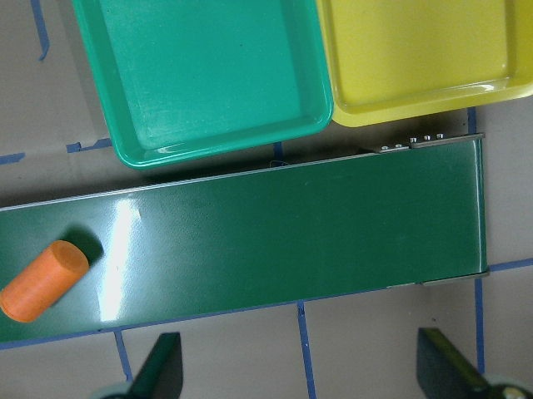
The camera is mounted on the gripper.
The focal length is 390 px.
The TCP must translate sideways to align with the orange cylinder, by 0.223 m left.
The axial distance from the jaws to the orange cylinder is 0.231 m.
